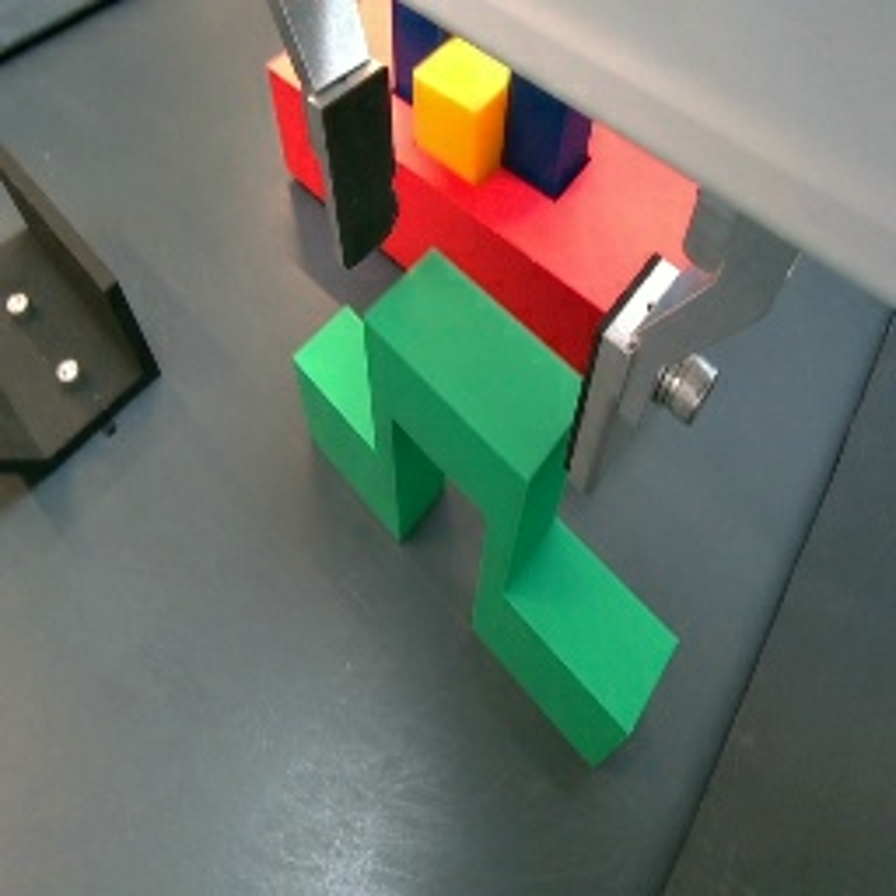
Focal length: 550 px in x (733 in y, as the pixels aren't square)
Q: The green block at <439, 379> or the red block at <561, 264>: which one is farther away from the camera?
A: the red block
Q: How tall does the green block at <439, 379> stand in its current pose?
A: 10.0 cm
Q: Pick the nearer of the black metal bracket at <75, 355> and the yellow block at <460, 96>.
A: the yellow block
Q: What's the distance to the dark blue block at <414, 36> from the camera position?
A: 26.2 cm
